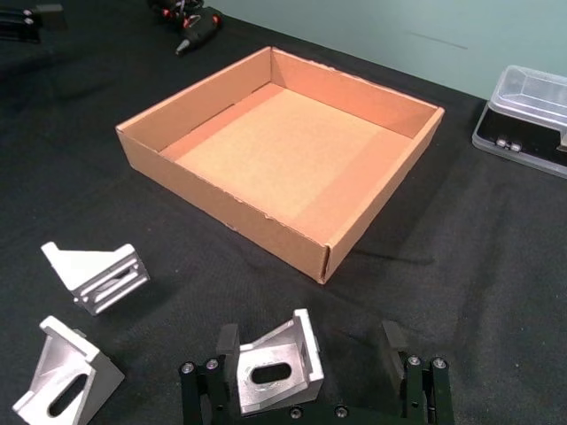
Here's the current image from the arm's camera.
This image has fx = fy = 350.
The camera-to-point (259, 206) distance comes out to 0.276 meters.
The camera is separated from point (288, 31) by 0.829 meters.
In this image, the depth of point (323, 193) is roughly 0.289 meters.
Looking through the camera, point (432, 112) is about 0.322 meters away.
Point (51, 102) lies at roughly 0.368 meters from the camera.
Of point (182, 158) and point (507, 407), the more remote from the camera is point (182, 158).
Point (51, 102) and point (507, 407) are 0.467 meters apart.
